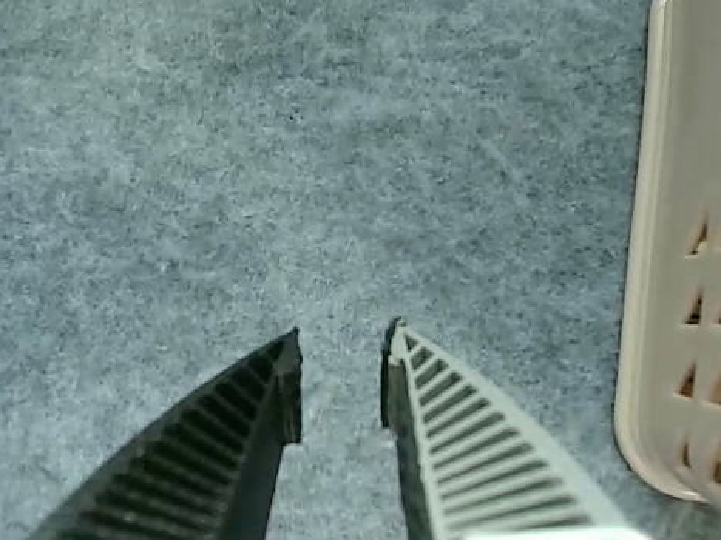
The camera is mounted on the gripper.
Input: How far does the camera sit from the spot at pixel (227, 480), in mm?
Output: 93 millimeters
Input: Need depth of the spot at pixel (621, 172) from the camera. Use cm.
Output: 18.8 centimeters
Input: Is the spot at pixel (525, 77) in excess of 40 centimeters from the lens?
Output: no
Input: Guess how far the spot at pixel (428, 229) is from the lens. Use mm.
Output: 189 millimeters
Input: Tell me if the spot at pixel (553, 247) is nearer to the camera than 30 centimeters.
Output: yes
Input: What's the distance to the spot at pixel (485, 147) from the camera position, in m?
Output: 0.190 meters
